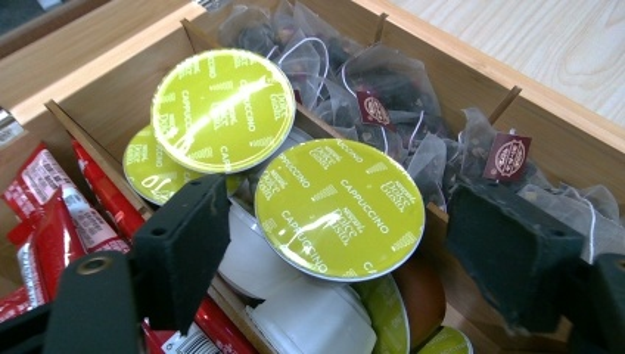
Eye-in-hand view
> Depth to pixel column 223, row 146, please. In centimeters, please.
11.3 centimeters
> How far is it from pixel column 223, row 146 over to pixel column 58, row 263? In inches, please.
2.4 inches
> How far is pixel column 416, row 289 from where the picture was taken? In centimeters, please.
12.0 centimeters
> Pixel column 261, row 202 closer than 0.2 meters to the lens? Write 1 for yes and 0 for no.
1
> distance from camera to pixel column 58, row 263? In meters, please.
0.097 meters
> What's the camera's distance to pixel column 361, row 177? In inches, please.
4.2 inches
